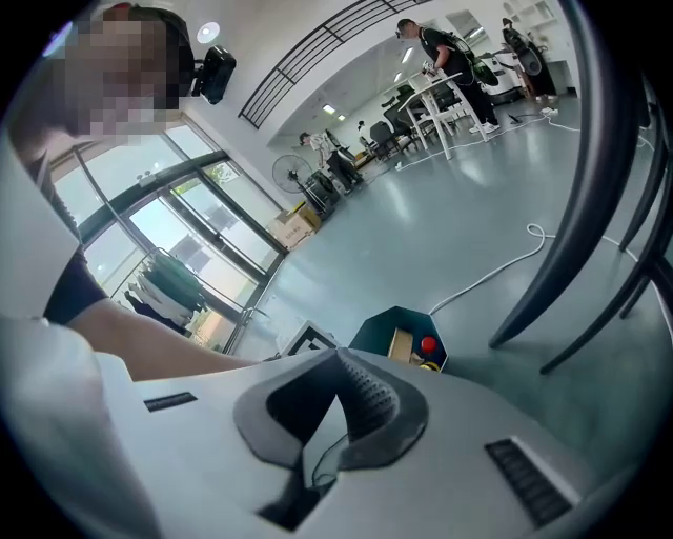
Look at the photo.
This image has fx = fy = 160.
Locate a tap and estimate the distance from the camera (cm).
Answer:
not in the image
Find any bin. Give the pixel, then the depth in cm.
Answer:
(389, 319), 40 centimetres
Judge whether the surface at (228, 232) lies more than 400 centimetres away from the camera.
Answer:
nope
